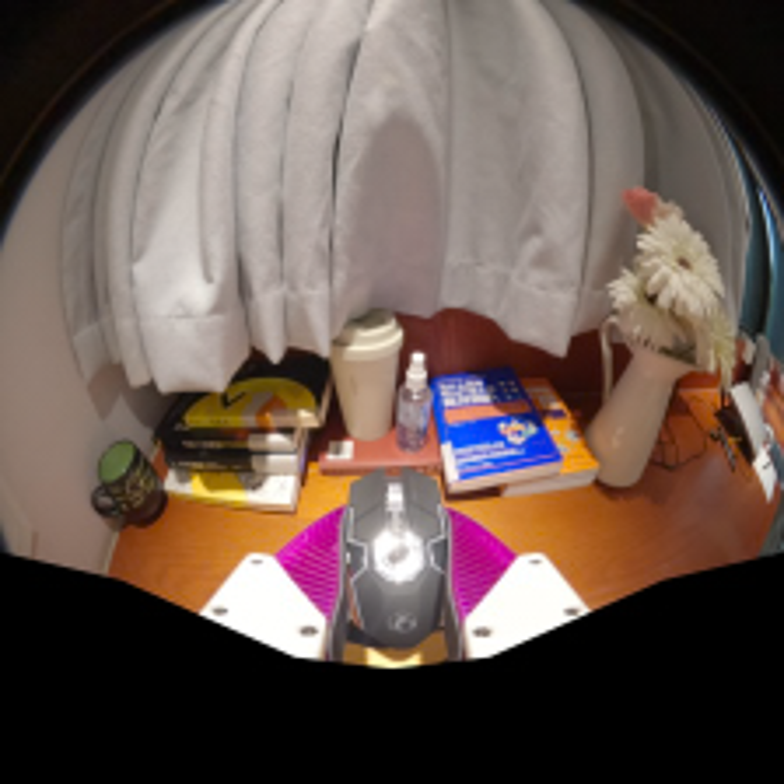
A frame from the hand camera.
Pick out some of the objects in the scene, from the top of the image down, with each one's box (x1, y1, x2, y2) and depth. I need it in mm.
- white travel cup: [329, 308, 402, 441], 326 mm
- white pitcher vase: [584, 315, 696, 486], 323 mm
- clear spray bottle: [396, 354, 430, 452], 354 mm
- black and yellow book: [154, 354, 332, 452], 382 mm
- blue book: [430, 368, 564, 494], 389 mm
- orange book: [500, 378, 598, 497], 354 mm
- red book: [315, 406, 441, 476], 402 mm

